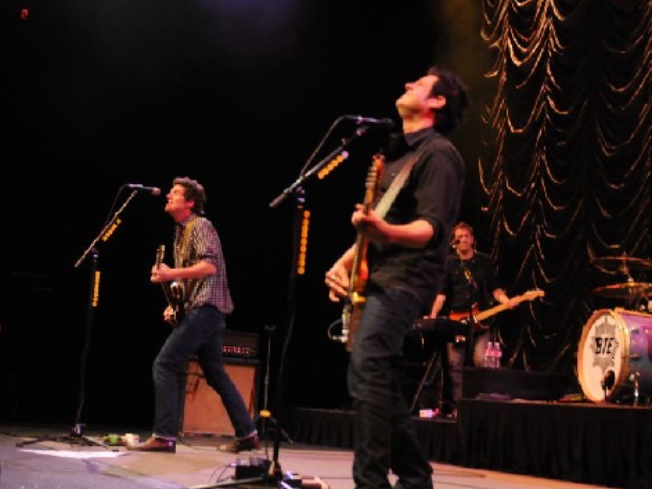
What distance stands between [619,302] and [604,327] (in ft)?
6.24

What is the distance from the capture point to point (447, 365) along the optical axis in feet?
32.6

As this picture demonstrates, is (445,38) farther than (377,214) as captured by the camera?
Yes

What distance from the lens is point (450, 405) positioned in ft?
32.8

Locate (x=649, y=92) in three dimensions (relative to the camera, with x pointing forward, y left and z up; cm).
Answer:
(1015, -357, 168)

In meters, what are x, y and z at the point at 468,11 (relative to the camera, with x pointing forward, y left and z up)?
(12.95, -2.00, 3.26)

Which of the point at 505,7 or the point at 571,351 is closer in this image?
the point at 571,351

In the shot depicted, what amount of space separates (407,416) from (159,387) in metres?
3.23

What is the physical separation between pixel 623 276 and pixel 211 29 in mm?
5800

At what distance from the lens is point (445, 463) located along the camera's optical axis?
8.62 metres

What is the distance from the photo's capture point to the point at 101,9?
36.8 feet

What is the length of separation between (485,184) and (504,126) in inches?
31.4

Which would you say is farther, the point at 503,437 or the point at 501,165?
the point at 501,165

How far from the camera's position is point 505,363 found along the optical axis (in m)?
11.3

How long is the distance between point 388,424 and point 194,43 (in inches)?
341

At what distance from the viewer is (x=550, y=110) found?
11.4m

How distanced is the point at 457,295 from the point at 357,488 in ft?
21.8

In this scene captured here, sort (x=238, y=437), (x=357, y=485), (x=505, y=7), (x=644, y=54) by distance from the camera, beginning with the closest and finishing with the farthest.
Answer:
(x=357, y=485)
(x=238, y=437)
(x=644, y=54)
(x=505, y=7)

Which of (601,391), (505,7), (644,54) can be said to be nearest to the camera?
(601,391)

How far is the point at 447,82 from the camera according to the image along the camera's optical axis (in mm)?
4252

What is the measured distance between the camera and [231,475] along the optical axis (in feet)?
18.2

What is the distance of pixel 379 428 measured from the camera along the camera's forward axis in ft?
12.3

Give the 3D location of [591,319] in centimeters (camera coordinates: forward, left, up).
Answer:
(882, -254, -71)
